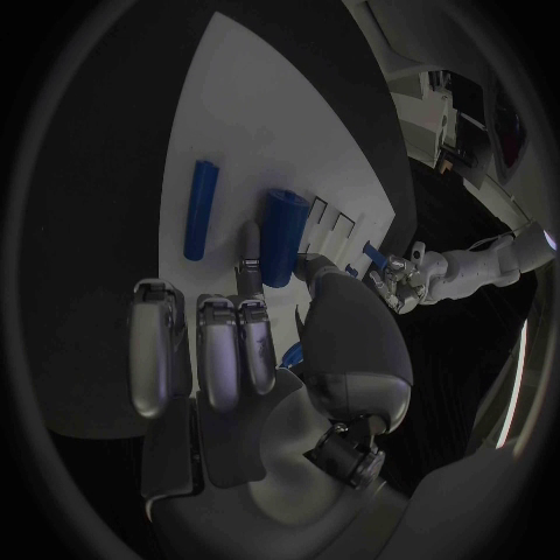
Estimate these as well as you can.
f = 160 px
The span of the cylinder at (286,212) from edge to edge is 2.7 centimeters.
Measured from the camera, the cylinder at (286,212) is 9.9 centimeters away.
